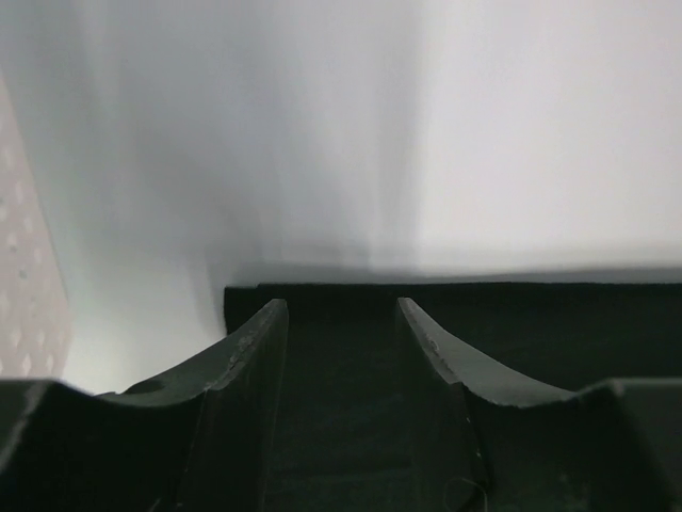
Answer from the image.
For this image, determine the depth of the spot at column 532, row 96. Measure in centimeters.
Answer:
Estimated at 14.7 centimeters.
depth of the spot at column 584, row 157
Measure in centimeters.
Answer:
Roughly 15.9 centimeters.
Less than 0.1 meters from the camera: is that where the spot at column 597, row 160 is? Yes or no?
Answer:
No
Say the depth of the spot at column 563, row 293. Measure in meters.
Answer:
It's roughly 0.183 meters from the lens.
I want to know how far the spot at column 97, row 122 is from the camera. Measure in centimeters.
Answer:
Roughly 13.8 centimeters.
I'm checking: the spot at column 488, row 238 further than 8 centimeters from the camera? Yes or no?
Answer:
Yes
